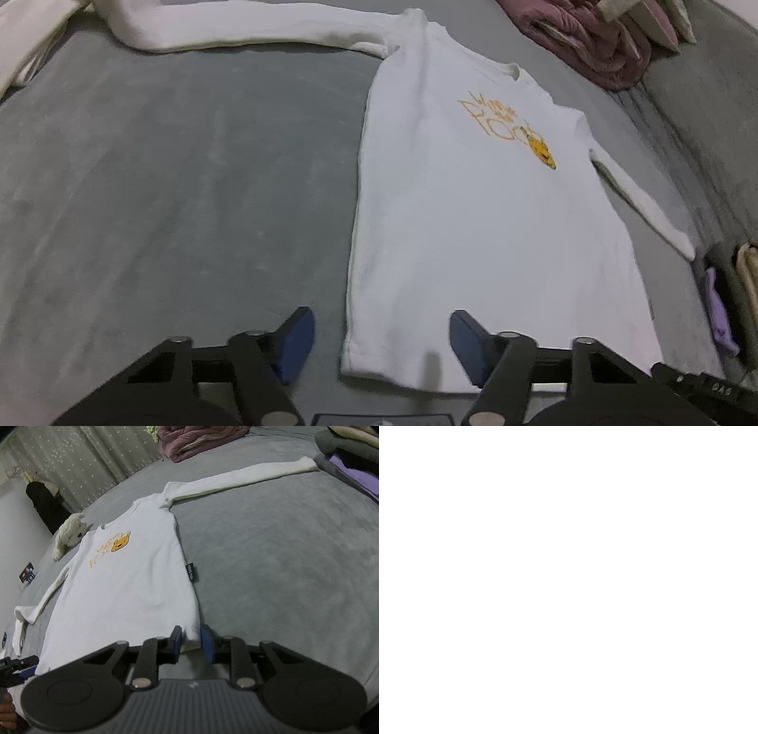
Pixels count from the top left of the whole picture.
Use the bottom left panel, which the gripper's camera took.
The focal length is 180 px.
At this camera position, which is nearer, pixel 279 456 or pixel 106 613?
pixel 106 613

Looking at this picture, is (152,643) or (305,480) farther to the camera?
(305,480)

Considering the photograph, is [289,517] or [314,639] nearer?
[314,639]

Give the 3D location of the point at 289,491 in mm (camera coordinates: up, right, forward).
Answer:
(161, 159, 227)

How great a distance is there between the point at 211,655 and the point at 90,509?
1.45 metres

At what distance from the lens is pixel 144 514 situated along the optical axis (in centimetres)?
39.6

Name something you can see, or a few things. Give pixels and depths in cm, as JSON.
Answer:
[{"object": "small black label", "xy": [190, 572], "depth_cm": 20.5}]

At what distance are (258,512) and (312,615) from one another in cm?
17.0

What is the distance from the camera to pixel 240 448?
49.0 centimetres

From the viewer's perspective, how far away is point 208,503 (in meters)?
0.30

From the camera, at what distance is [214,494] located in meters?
0.32

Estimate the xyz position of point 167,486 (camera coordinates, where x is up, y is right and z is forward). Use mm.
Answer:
(276, -71, 411)

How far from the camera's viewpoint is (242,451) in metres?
0.46

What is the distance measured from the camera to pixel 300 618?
12.5 cm

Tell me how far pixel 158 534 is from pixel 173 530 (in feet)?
0.12

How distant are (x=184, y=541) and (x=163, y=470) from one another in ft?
2.37

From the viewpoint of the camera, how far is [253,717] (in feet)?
0.13

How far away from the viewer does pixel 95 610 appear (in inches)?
9.92
